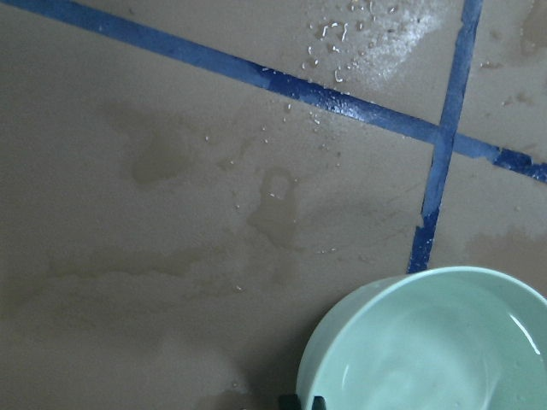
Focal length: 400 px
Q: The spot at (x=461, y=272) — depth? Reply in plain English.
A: It's roughly 17.4 centimeters from the lens.
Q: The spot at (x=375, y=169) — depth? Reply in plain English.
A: It's roughly 18.8 centimeters from the lens.
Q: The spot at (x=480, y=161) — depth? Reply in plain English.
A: It's roughly 19.9 centimeters from the lens.
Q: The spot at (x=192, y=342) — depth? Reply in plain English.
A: It's roughly 16.9 centimeters from the lens.
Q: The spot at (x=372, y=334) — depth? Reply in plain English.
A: It's roughly 18.2 centimeters from the lens.
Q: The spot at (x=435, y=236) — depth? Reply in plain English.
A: It's roughly 19.3 centimeters from the lens.
